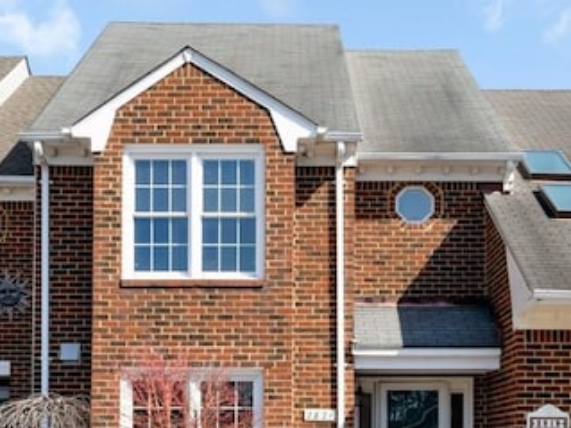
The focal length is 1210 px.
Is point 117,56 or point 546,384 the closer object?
point 546,384

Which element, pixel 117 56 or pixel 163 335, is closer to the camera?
pixel 163 335

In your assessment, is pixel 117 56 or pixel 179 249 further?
pixel 117 56

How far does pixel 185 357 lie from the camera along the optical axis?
15103 mm

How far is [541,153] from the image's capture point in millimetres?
17782

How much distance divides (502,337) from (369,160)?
3.01 metres

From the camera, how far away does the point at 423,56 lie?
21118mm

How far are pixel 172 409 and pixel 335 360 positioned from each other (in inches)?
88.8

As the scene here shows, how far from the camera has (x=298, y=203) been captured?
16.1m

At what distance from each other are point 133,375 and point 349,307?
3019 mm

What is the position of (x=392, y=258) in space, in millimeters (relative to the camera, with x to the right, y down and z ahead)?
(1492, 622, 16765)

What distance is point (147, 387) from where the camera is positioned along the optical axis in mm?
14685

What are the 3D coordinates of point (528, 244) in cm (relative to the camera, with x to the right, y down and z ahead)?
(304, 38, 1505)

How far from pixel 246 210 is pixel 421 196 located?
2.84 m

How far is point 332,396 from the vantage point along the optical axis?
616 inches

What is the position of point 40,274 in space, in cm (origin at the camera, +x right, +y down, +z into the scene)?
(-330, 82, 1634)

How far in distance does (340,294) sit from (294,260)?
758 mm

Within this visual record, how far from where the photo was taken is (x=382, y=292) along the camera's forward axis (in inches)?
656

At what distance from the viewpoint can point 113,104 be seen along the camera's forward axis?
607 inches

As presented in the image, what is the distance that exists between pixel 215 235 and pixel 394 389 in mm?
3565

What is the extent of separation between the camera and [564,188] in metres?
16.7
